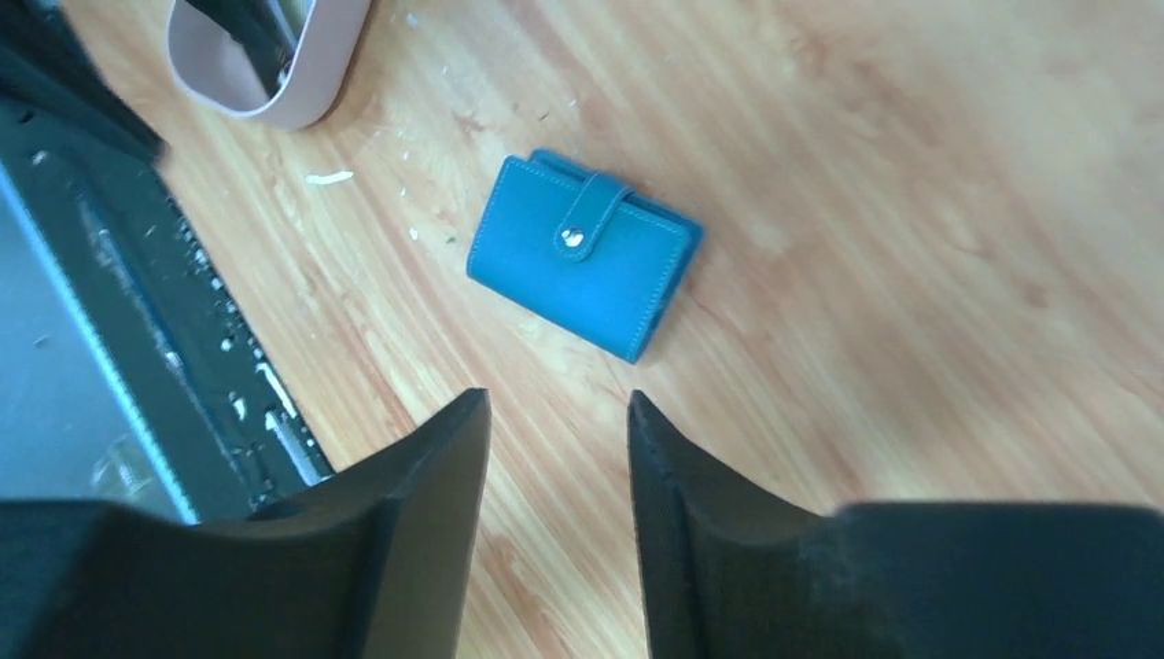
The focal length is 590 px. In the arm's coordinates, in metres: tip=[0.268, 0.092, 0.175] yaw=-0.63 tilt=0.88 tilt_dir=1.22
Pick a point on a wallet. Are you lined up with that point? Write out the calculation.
Wallet: pixel (584, 247)
Spot straight below the gripper: (666, 355)
Offset right in the picture ≈ -0.037 m
Offset up in the picture ≈ 0.055 m
Picture right, in the arm's axes = (cos(yaw), sin(yaw)) = (cos(-0.63), sin(-0.63)) = (0.808, -0.589)
Picture up, in the arm's axes = (-sin(yaw), cos(yaw)) = (0.589, 0.808)
Move = offset right * picture right + offset up * picture up = -0.037 * (0.808, -0.589) + 0.055 * (0.589, 0.808) = (0.002, 0.066) m
New position = tip + move = (0.268, 0.092) + (0.002, 0.066) = (0.270, 0.158) m
Distance to move = sqrt(0.002^2 + 0.066^2) = 0.066 m
Lined up (within 0.02 m)? 0.066 >= 0.02, so no
